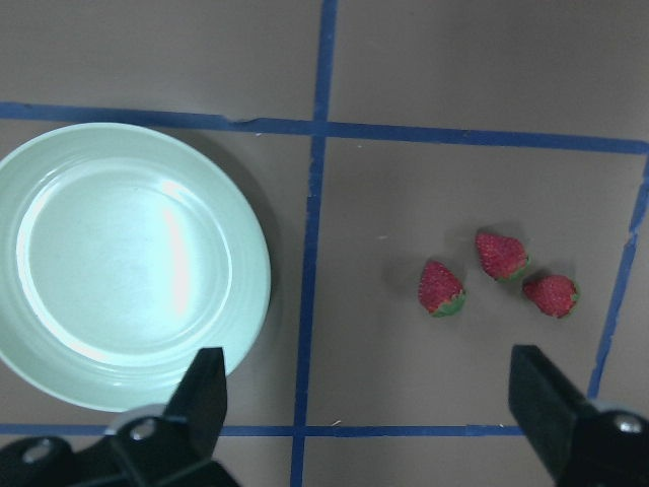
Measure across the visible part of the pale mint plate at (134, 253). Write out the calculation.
True span ≈ 19.1 cm
Opposite edges: (134, 126), (134, 406)
Span in pixels = 406 - 126 = 280 px
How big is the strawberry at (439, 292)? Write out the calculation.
True span ≈ 3.5 cm
Opposite edges: (421, 274), (458, 311)
Span in pixels = √((458 - 421)² + (311 - 274)²) = 52 px
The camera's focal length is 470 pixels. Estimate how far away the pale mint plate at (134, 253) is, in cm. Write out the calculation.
Depth = focal length · true span / span in pixels = 470 · 19.1 / 280 = 32.1 cm
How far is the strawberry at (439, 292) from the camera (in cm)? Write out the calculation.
Depth = focal length · true span / span in pixels = 470 · 3.5 / 52 = 31.6 cm
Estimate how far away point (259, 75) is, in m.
0.301
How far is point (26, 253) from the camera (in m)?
0.314
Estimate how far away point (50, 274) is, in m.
0.320
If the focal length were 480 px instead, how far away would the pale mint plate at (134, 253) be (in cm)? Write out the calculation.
Depth = focal length · true span / span in pixels = 480 · 19.1 / 280 = 32.7 cm
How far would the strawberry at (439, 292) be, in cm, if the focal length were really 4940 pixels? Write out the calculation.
Depth = focal length · true span / span in pixels = 4940 · 3.5 / 52 = 332.5 cm
